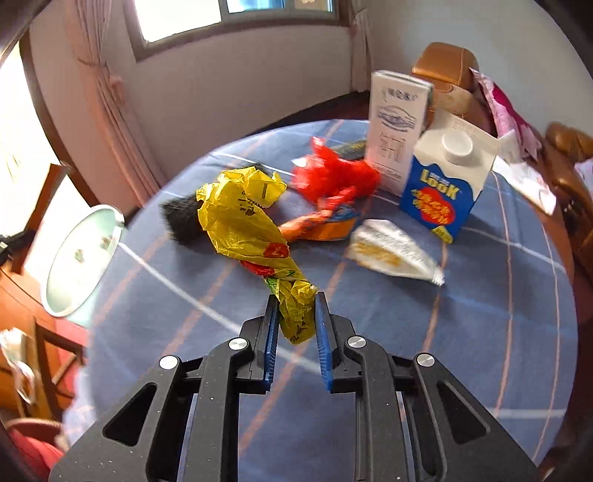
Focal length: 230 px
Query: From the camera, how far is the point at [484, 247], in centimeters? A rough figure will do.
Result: 18
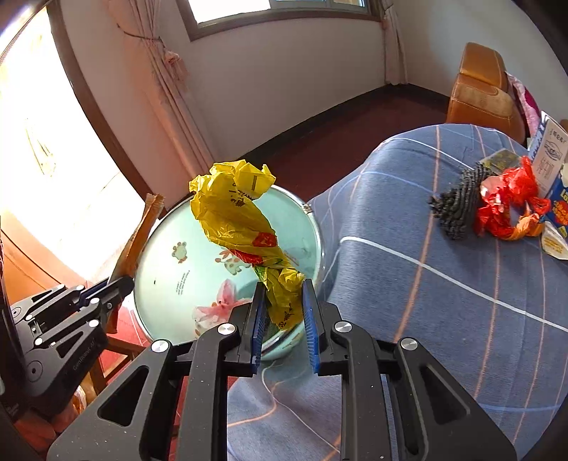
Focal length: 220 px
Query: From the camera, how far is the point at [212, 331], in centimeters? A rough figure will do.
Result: 8
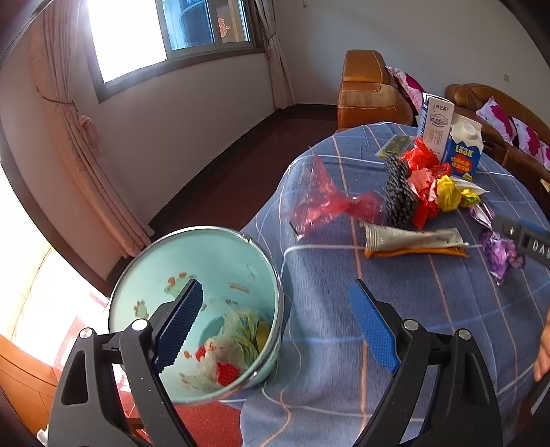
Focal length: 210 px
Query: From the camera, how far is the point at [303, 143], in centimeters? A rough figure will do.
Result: 182
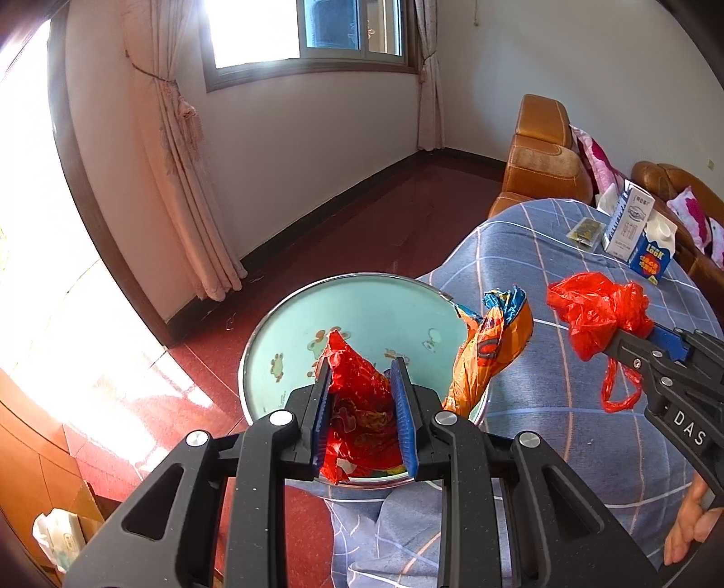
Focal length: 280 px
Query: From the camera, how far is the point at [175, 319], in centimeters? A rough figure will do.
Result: 95
